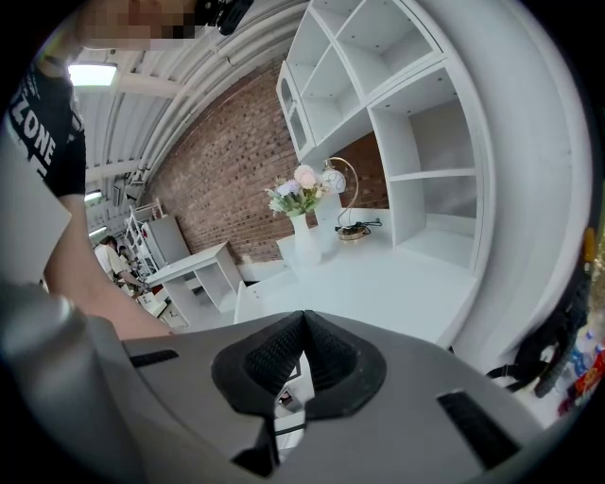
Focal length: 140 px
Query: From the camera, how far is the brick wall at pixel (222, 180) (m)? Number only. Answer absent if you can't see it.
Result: 1.55
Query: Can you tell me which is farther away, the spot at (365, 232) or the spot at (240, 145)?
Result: spot at (240, 145)
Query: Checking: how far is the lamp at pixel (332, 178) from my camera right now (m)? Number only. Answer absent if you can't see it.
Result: 0.63
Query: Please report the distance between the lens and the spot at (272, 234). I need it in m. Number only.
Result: 1.62
